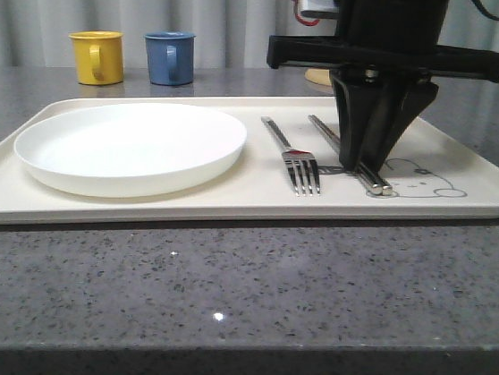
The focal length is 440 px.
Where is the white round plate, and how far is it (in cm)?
(54, 151), 37.6 cm
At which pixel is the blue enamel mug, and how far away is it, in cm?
(170, 55), 60.0 cm
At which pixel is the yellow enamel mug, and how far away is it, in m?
(97, 54), 0.606 m
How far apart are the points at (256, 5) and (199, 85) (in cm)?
16.2
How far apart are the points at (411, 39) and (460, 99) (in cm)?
69.0
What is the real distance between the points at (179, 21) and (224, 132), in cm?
48.5
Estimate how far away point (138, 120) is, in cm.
44.2
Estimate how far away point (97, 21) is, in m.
0.81
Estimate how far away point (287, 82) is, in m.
0.81
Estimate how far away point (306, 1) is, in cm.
35.1
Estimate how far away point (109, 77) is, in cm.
63.2
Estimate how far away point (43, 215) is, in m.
0.26
